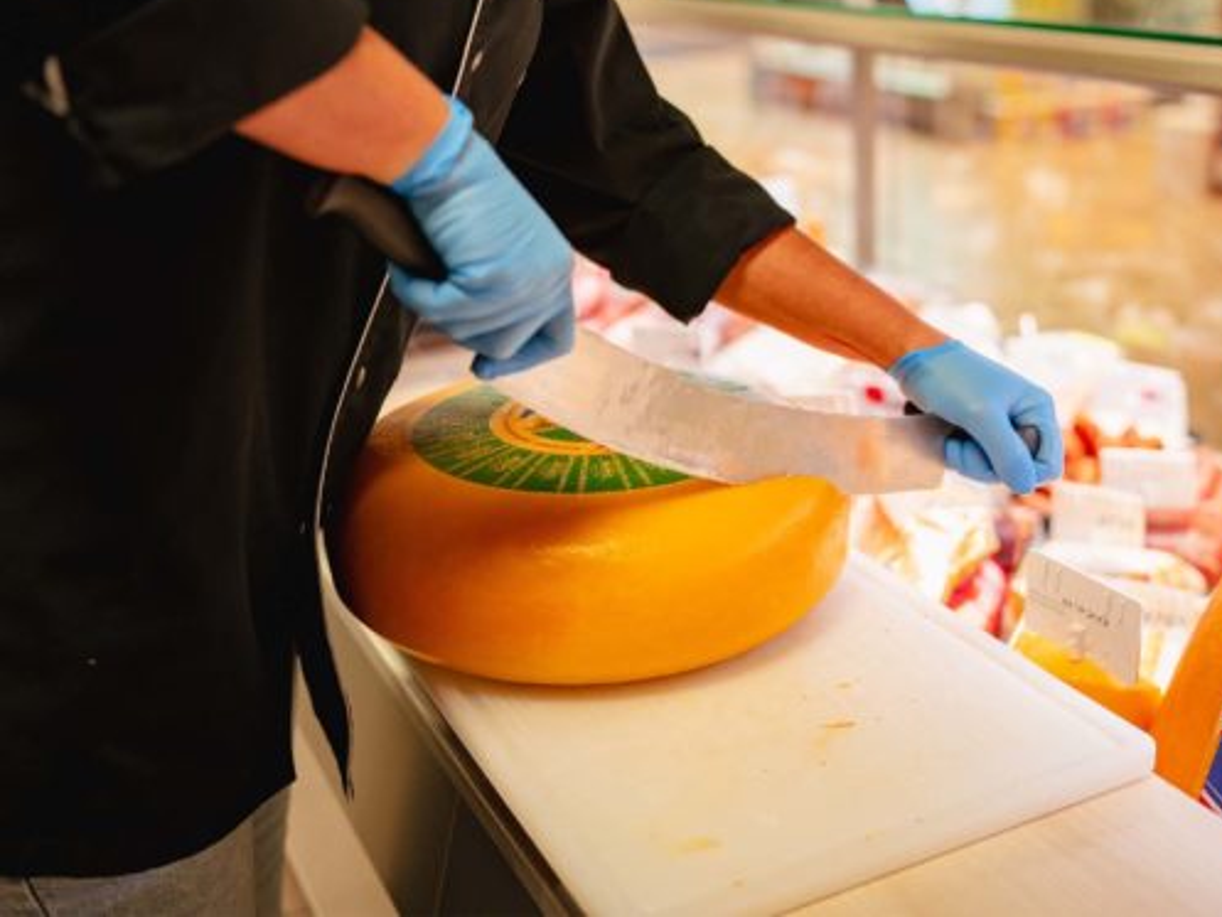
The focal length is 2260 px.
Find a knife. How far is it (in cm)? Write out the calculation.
Location: (674, 399)
Opposite edges: (311, 207), (1033, 448)
Apparent size = √((1033 − 311)² + (448 − 207)²) = 761 px
True size ≈ 54.8 cm
Distance from the camera = focal length × true size / apparent size = 2260 × 54.8 / 761 = 162.7 cm
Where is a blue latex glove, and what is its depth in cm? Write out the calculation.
Location: (488, 256)
Opposite edges: (451, 99), (529, 367)
Apparent size = √((529 − 451)² + (367 − 99)²) = 279 px
True size ≈ 17.4 cm
Distance from the camera = focal length × true size / apparent size = 2260 × 17.4 / 279 = 140.9 cm
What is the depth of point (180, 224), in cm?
139.8
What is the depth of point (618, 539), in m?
1.60
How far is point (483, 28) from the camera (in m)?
1.54
